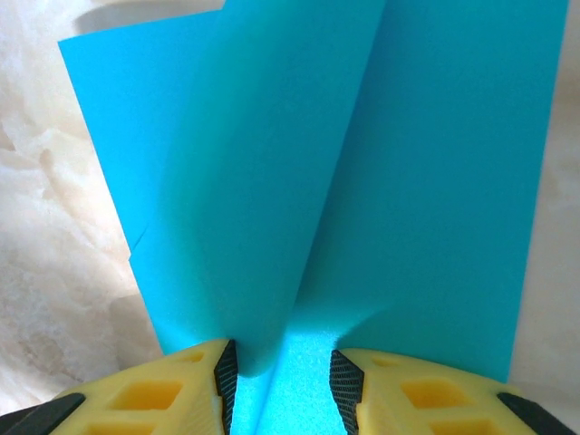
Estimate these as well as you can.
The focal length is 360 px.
How far from the camera would you say the spot at pixel [45, 357] is?
[A] 26.3 cm
[B] 17.3 cm
[C] 60.7 cm
[D] 40.0 cm
[B]
Give the depth of the spot at pixel [441, 263] relative to the camera.
[A] 6.8 cm
[B] 14.5 cm
[A]
What's the distance to the spot at pixel [243, 305] from the camera position?
[A] 18.4 cm
[B] 36.4 cm
[C] 9.3 cm
[D] 4.7 cm
[C]
From this vantage point, how far off is the spot at pixel [391, 127]?
[A] 6.2 cm
[B] 3.3 cm
[A]
Is the spot at pixel [288, 396] farther from the camera than the spot at pixel [214, 167], or is it the other way around?
[A] the spot at pixel [214, 167]
[B] the spot at pixel [288, 396]
[B]
how far away is the spot at pixel [394, 139] from the camera in this shot
[A] 6.3 cm
[B] 25.5 cm
[C] 12.7 cm
[D] 3.1 cm
[A]
